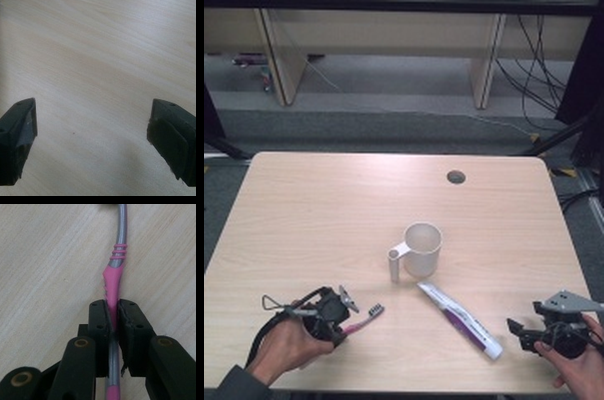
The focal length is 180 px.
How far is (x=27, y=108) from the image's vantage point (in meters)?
0.080

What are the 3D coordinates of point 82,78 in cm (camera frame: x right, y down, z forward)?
(-1.4, -1.7, 15.6)

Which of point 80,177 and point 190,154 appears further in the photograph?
point 80,177

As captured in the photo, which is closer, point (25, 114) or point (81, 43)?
point (25, 114)

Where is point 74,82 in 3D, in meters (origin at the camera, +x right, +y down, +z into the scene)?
(-0.020, -0.014, 0.154)

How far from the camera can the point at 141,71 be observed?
0.539 ft

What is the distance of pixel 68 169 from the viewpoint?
12.0 cm

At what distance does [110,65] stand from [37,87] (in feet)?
0.219

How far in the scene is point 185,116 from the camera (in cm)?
7.9

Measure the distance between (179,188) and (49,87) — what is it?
0.383 ft

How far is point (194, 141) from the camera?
69 mm

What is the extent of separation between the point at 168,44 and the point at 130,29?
39 mm

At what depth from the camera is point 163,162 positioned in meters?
0.128

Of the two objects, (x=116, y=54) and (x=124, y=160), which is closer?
(x=124, y=160)

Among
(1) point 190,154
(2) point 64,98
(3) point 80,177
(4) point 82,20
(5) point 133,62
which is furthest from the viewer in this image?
(4) point 82,20

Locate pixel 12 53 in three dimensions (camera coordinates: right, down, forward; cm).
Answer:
(-8.1, -4.2, 16.5)

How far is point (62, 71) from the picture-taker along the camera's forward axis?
159 millimetres

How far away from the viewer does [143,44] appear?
18.0 cm

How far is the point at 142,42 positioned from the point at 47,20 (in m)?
0.101

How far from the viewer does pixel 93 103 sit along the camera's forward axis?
146mm

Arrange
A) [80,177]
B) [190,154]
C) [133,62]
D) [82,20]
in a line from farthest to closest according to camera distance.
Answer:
[82,20], [133,62], [80,177], [190,154]

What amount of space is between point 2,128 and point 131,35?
158 millimetres

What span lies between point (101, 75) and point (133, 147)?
0.213ft
